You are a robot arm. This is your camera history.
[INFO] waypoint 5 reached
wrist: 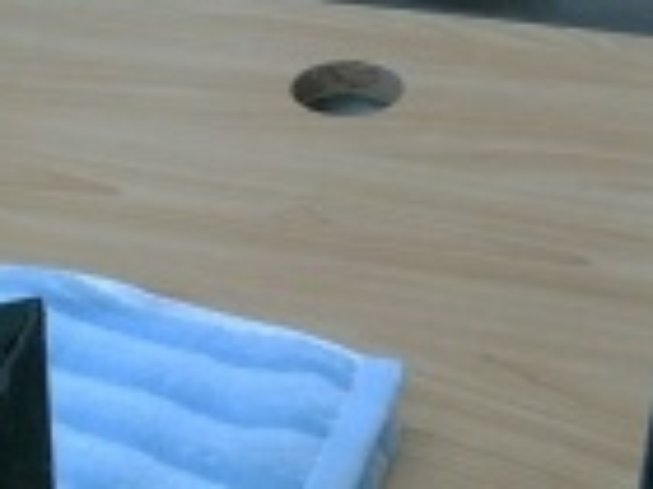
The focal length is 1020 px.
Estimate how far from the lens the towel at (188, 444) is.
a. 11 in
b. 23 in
a. 11 in
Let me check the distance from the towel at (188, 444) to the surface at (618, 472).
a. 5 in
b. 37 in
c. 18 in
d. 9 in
a. 5 in
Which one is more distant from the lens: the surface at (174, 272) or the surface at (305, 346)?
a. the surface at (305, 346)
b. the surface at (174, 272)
b. the surface at (174, 272)
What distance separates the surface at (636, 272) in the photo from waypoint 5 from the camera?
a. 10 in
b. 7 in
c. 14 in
c. 14 in
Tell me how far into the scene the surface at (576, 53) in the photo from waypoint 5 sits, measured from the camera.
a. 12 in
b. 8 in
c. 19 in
c. 19 in
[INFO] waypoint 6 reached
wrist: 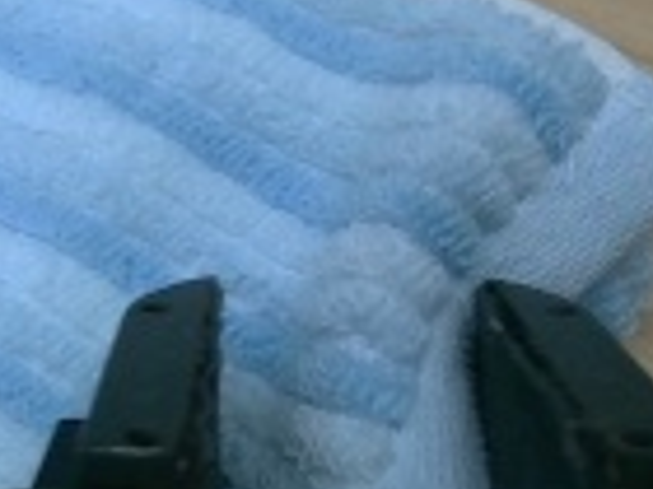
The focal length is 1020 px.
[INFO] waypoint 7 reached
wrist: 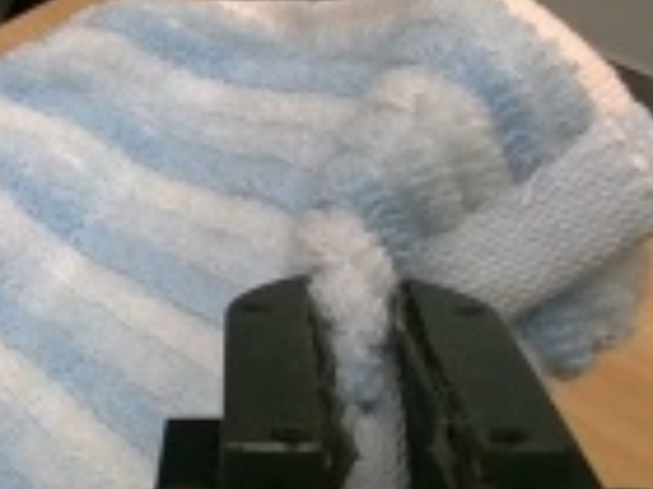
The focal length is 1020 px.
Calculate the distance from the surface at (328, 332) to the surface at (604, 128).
2 in
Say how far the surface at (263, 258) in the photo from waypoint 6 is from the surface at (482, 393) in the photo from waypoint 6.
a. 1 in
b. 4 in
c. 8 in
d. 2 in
a. 1 in
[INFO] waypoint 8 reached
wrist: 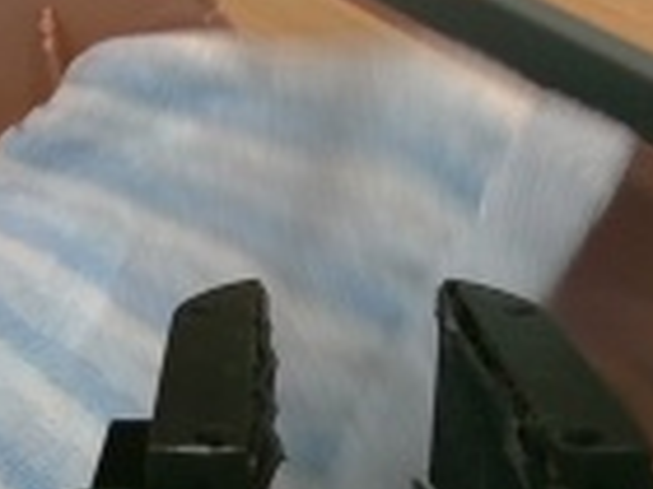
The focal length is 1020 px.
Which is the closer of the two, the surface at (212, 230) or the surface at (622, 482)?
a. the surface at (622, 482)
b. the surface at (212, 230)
a. the surface at (622, 482)
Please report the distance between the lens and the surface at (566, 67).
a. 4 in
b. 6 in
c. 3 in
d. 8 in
b. 6 in
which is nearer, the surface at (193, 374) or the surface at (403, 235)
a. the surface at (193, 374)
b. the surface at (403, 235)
a. the surface at (193, 374)
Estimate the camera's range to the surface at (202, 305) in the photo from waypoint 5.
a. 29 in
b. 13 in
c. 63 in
b. 13 in
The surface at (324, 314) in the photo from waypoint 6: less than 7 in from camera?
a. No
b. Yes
b. Yes
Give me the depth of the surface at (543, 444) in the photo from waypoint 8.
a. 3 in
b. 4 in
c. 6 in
a. 3 in
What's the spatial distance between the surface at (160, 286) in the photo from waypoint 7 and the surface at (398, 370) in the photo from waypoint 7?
2 in
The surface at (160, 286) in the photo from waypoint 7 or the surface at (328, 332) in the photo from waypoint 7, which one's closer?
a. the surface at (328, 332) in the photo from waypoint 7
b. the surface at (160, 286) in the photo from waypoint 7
a. the surface at (328, 332) in the photo from waypoint 7
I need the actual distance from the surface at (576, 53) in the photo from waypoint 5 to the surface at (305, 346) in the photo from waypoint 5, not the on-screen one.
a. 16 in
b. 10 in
b. 10 in
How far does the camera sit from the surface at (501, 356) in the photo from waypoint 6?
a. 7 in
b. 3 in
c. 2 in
b. 3 in
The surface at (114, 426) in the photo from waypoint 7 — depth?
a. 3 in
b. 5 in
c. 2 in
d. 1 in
b. 5 in
